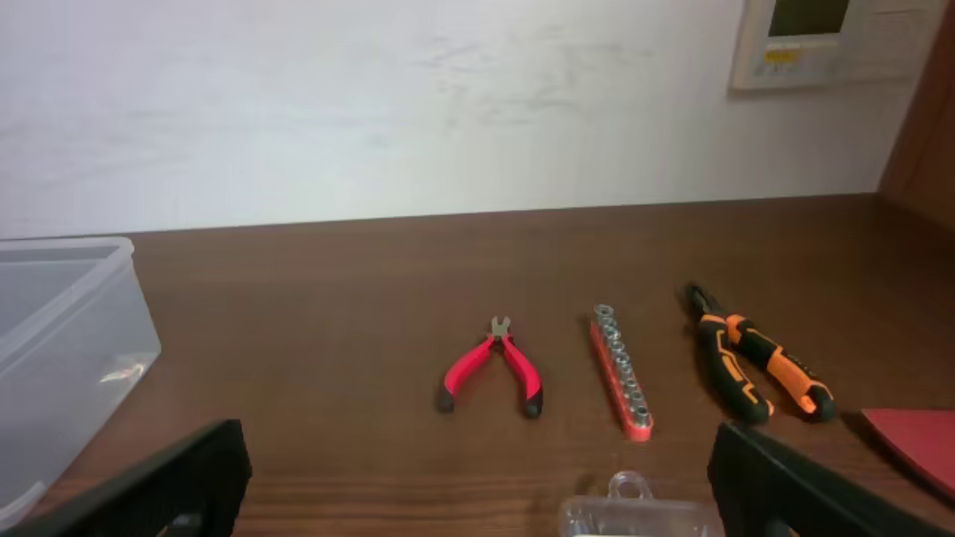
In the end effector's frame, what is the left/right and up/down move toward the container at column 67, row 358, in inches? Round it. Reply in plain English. Go 10 in to the left and 4 in down.
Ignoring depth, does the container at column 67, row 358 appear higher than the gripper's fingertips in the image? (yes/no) Yes.
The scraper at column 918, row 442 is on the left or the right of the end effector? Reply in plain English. Looks like right.
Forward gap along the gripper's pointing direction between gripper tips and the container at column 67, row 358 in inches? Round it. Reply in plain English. 7 in.
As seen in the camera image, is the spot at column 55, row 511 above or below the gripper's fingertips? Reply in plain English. The spot at column 55, row 511 appears below the gripper's fingertips in the camera image.
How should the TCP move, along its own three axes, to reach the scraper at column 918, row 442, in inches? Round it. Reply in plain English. The TCP reaches the scraper at column 918, row 442 after a tool-frame translation of 10 in to the right, 5 in down and 6 in forward.
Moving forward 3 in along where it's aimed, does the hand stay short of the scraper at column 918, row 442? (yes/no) Yes.
